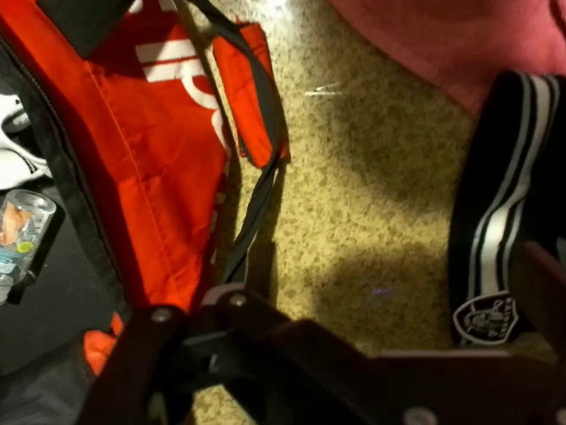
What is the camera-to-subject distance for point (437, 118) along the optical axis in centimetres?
34.0

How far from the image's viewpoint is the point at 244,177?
369 millimetres

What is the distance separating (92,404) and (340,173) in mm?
298

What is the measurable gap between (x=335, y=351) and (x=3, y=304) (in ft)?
1.36

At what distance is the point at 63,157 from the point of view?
0.23 metres

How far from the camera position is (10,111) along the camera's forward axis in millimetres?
330

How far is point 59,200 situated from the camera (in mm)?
381

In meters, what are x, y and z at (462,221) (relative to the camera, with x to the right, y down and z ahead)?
(0.143, 0.007, 0.335)

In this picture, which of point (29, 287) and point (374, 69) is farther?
point (29, 287)

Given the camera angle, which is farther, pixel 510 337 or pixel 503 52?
pixel 510 337

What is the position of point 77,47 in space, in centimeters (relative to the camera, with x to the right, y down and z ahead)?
(-10.9, -8.8, 23.9)

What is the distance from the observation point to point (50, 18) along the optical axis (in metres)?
0.23

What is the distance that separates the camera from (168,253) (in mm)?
292

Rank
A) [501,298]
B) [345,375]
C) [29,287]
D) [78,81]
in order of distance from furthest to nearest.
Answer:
[29,287], [501,298], [78,81], [345,375]

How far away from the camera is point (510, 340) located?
352mm

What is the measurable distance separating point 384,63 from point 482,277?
0.618 feet

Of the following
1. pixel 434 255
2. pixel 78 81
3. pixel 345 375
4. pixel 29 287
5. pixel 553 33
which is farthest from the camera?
pixel 29 287

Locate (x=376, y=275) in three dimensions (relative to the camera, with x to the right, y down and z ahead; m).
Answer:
(0.083, 0.056, 0.378)

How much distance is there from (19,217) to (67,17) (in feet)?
0.60

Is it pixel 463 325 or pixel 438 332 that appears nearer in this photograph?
pixel 463 325

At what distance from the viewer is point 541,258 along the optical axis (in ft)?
0.45

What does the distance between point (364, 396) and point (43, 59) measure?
227 millimetres
